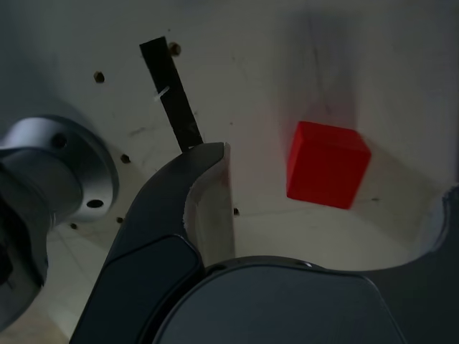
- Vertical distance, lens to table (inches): 7.7
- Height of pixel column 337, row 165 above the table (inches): 1.7
